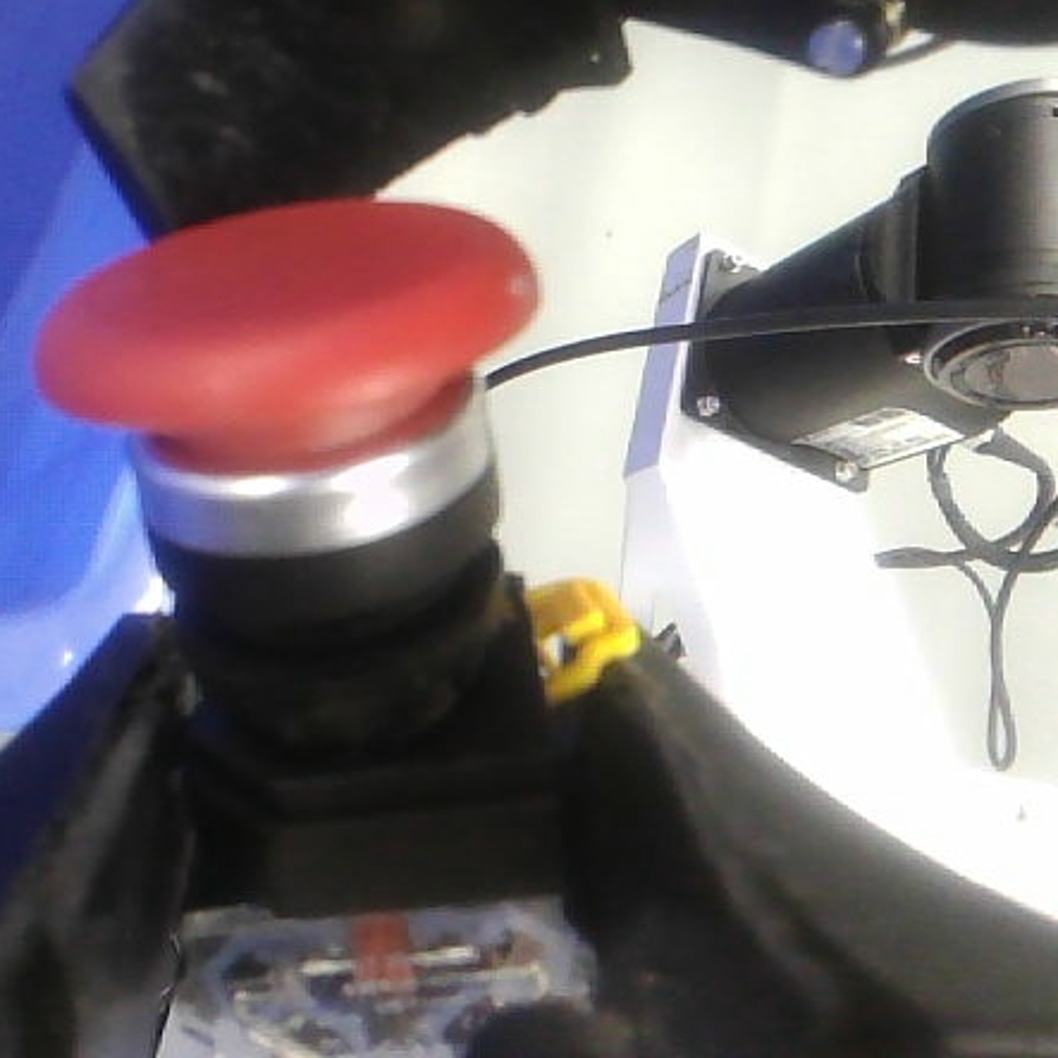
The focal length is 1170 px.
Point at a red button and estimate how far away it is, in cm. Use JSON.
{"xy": [271, 340], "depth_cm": 8.3}
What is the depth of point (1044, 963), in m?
0.062
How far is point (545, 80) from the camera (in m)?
0.144
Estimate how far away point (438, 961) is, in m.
0.106
